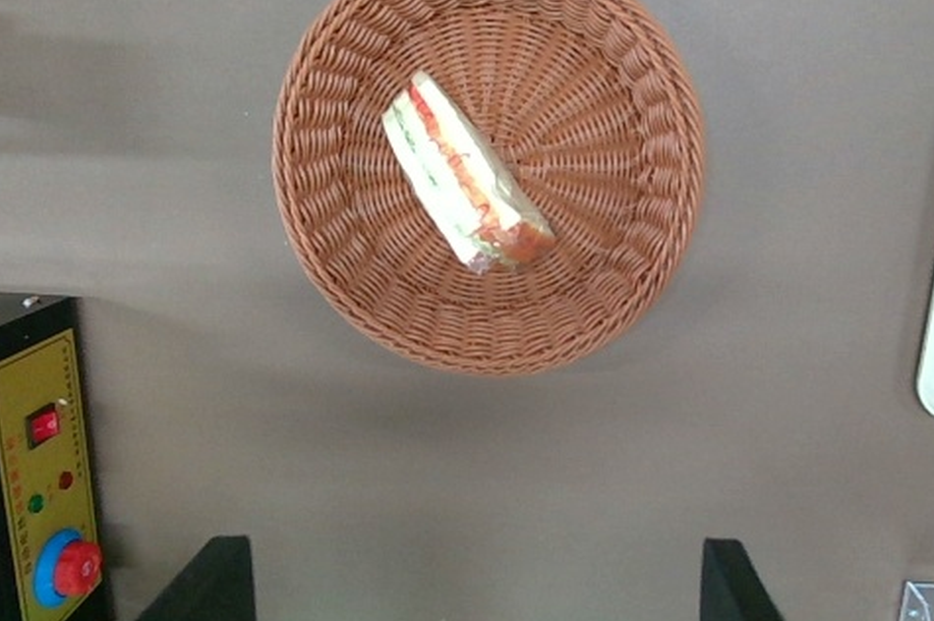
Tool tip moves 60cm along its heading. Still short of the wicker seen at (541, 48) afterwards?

no

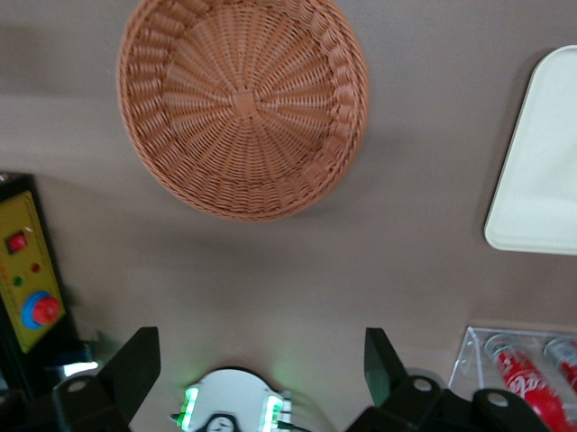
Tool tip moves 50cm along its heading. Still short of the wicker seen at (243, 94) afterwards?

no

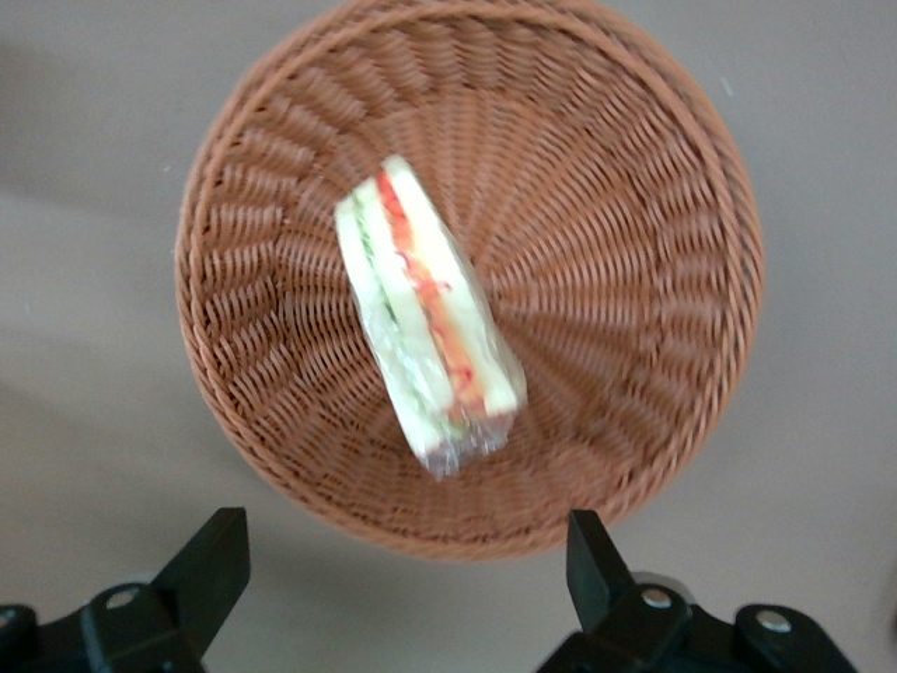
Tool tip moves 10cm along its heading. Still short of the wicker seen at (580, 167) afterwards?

yes

